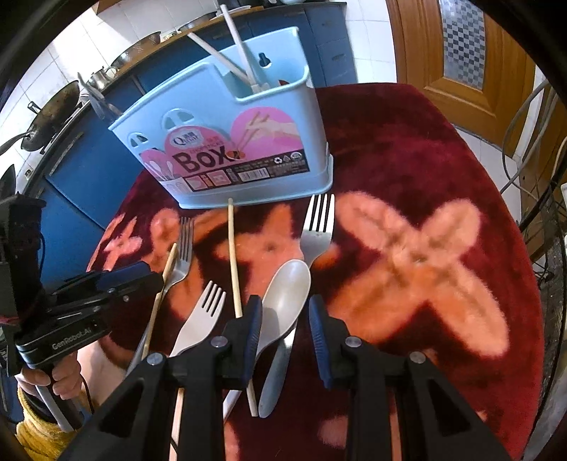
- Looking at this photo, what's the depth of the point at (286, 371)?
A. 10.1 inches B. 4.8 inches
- B
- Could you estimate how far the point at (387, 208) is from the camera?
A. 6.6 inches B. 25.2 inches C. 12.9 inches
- A
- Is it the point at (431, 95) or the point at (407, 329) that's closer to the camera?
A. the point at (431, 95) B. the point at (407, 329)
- B
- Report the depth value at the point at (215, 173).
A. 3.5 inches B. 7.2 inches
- B
